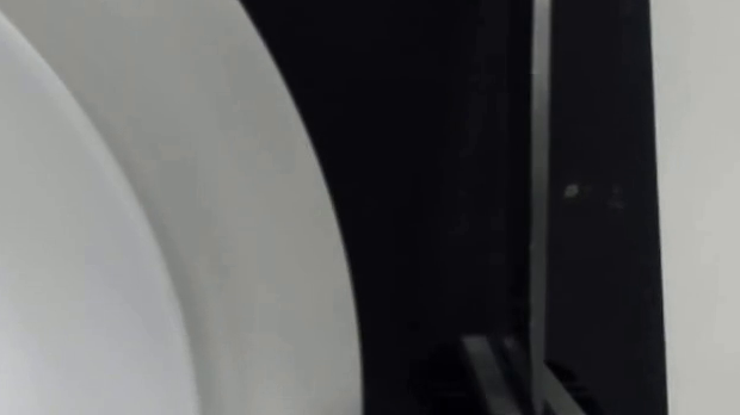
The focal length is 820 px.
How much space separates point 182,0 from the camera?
4.50 inches

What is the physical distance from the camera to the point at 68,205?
12.3cm

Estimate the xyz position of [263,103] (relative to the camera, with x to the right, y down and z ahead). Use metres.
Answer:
(-0.016, -0.015, 0.121)

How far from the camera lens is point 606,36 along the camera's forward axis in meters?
0.164

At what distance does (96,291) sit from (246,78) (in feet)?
0.135

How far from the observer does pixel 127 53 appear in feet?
0.382

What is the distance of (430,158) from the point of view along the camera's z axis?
159 millimetres

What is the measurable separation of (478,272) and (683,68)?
0.058 meters

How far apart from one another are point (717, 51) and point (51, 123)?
129 mm

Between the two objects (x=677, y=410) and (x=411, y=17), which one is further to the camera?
(x=677, y=410)

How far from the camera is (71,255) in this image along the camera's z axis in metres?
0.125

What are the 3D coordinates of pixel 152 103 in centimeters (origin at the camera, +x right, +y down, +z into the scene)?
(-3.2, -1.5, 11.9)

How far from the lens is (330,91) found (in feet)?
0.500

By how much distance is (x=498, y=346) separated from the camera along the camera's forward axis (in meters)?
0.158

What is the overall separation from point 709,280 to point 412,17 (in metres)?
0.088

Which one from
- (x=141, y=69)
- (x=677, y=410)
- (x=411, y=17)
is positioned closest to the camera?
(x=141, y=69)

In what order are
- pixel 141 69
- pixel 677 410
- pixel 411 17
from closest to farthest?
pixel 141 69, pixel 411 17, pixel 677 410

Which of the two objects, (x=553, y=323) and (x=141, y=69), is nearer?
(x=141, y=69)

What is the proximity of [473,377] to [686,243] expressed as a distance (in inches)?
2.55

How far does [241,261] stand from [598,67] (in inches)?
3.25

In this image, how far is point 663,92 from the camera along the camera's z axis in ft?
0.557

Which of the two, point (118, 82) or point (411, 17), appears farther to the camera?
point (411, 17)

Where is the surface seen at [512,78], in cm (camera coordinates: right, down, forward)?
(2.6, -2.4, 15.5)
